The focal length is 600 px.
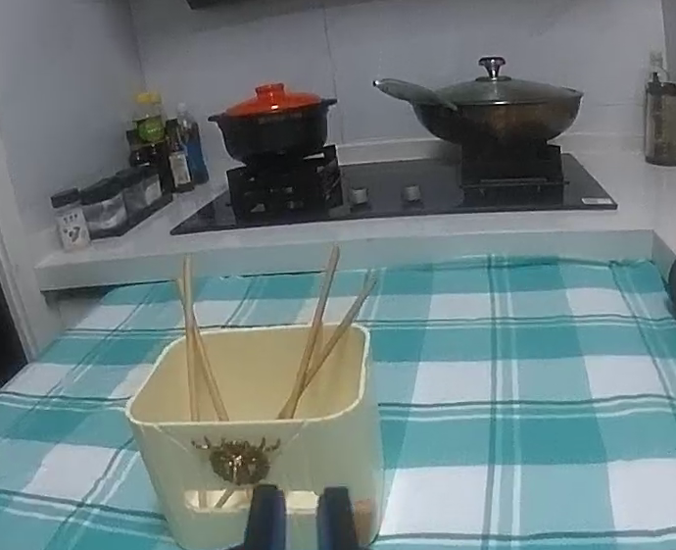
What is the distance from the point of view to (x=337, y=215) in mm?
1000

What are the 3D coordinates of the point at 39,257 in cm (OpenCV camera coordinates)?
(-55.4, -4.3, 102.7)

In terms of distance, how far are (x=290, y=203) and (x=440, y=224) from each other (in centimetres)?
32.4

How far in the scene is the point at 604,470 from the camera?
1.436 feet

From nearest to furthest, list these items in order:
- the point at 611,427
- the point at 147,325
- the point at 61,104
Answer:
the point at 611,427, the point at 147,325, the point at 61,104

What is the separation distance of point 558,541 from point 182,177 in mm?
1216

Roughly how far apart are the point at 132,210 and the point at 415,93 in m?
0.637

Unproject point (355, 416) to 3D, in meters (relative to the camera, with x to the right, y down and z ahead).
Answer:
(0.011, 0.086, 0.363)

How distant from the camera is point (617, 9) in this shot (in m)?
1.170

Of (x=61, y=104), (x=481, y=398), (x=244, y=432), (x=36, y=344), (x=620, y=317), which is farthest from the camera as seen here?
(x=61, y=104)

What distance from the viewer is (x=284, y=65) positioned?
54.41 inches

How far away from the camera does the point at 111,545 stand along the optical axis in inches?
16.69

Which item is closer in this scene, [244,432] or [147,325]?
[244,432]

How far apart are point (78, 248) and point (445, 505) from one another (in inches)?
34.25

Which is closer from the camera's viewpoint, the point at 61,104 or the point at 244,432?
the point at 244,432

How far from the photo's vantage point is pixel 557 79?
1268 mm

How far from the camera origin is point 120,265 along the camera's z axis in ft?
3.189

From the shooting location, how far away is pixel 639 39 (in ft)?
3.885

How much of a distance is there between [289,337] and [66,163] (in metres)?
0.871

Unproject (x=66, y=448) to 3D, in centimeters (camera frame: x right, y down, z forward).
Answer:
(-28.2, 17.6, 56.1)

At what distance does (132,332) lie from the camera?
0.809 m

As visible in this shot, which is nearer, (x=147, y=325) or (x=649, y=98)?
(x=147, y=325)

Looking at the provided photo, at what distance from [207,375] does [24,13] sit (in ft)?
3.065
